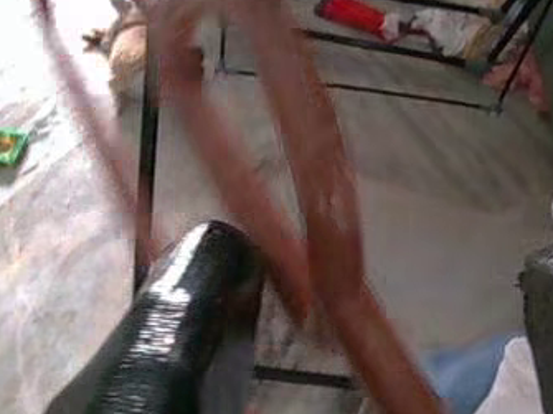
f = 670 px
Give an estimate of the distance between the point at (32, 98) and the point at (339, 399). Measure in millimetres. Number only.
708

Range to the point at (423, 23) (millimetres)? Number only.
1359

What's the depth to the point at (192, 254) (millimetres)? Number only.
84

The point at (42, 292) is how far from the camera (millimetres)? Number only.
913

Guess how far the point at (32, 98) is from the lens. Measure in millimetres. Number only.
1147

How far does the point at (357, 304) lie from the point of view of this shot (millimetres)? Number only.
90

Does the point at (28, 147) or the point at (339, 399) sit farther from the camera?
point at (28, 147)

